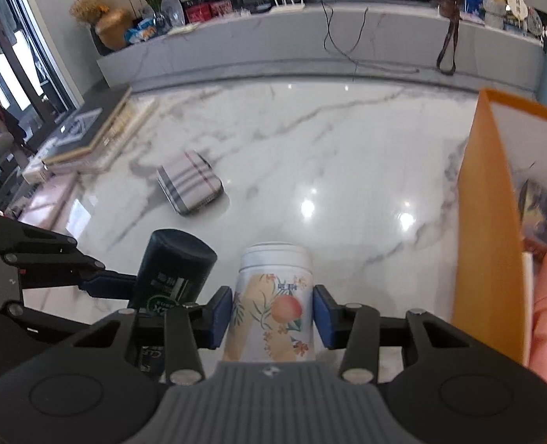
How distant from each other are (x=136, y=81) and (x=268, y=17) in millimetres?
1242

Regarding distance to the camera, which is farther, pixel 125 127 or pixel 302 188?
pixel 125 127

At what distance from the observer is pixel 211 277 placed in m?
0.27

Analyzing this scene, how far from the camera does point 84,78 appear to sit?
2031 millimetres

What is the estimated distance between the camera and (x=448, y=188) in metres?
0.28

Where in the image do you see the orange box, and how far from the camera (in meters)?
(485, 241), 0.165 meters

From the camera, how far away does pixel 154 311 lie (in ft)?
0.52

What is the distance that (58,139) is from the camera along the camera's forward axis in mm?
457

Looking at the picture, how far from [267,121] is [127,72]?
219.6cm

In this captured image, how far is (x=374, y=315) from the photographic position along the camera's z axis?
9.1 cm

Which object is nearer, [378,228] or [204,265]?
[204,265]

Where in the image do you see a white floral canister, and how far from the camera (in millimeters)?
(274,296), 133 millimeters

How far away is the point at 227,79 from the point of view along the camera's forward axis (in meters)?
1.56

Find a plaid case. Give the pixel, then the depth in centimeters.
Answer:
(190,181), 33.4 centimeters

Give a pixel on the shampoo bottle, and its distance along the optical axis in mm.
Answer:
(172, 271), 155 mm

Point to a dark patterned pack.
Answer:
(542, 214)

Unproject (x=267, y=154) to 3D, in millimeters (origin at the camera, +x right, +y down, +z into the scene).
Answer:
(-8, -86, 371)

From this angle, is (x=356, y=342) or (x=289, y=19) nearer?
(x=356, y=342)

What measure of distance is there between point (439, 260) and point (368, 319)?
19.1 centimetres

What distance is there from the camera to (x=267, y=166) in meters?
0.36

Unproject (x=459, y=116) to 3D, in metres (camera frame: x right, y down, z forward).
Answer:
(0.279, -0.160, 0.358)

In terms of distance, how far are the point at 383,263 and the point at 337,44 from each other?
1532 millimetres
